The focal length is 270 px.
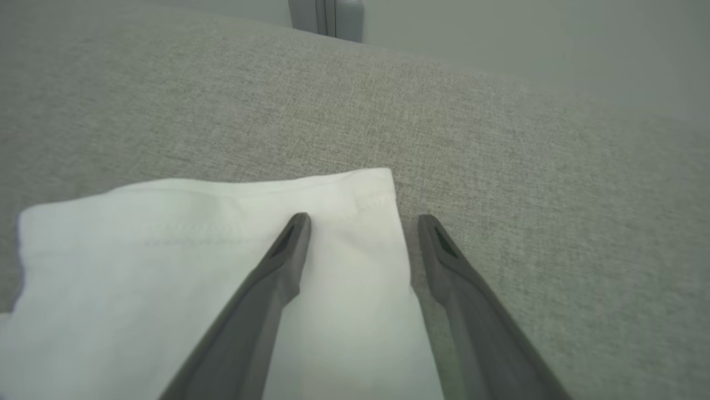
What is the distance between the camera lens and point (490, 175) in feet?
0.421

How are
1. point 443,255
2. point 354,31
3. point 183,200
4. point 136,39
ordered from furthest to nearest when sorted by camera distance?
point 354,31
point 136,39
point 183,200
point 443,255

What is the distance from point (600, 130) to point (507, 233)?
0.099 metres

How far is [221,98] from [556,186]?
0.171 metres

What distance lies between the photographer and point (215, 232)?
0.344ft

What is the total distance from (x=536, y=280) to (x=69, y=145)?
0.210 m

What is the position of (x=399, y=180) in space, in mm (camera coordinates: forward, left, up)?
(123, -20, 7)

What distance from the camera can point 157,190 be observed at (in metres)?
0.109

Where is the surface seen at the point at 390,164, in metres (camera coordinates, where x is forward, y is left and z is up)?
(0.127, -0.017, 0.015)

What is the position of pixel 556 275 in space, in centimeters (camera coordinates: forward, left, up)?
(10.7, -8.1, -3.1)

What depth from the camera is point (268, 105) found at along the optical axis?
0.459ft

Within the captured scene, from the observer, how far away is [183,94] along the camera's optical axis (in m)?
0.140

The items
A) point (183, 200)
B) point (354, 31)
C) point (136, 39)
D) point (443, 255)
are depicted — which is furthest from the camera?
point (354, 31)

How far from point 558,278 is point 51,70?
0.275 meters

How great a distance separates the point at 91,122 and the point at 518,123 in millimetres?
218

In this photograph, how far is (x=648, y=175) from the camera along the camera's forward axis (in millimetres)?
137

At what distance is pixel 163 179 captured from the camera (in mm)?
114

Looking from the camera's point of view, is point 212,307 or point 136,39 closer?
point 212,307

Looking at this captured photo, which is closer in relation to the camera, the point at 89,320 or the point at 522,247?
the point at 89,320

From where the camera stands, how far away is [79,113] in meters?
0.129

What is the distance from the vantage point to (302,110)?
14.0cm

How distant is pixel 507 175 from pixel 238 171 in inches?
4.87

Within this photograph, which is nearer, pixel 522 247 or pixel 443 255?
pixel 443 255
